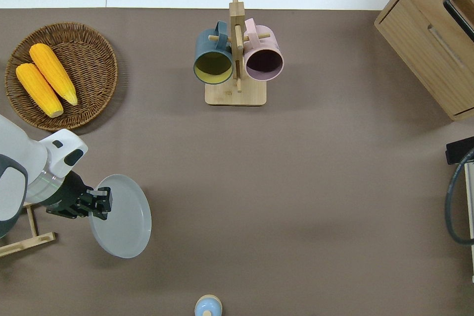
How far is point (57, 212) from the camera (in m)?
0.662
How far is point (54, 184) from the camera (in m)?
0.550
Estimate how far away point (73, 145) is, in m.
0.569
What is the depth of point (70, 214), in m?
0.674
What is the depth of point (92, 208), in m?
0.664
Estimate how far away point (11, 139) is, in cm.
47.5
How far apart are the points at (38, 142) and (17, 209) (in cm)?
12.5
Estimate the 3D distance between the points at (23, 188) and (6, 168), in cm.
3.7
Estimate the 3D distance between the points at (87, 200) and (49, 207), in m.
0.064
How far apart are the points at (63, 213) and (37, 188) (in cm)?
15.9
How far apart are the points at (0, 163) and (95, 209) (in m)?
0.253
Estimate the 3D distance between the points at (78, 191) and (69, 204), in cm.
2.5
